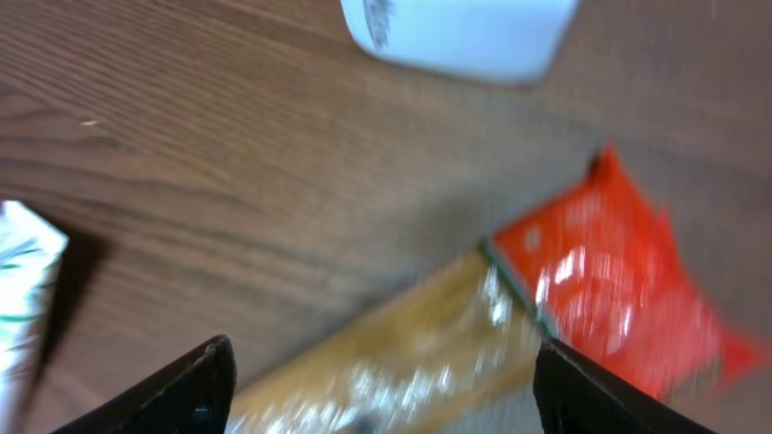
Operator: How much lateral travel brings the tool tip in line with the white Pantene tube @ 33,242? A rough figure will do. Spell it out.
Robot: Seven inches to the left
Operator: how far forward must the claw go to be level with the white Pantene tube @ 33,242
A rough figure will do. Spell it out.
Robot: Four inches
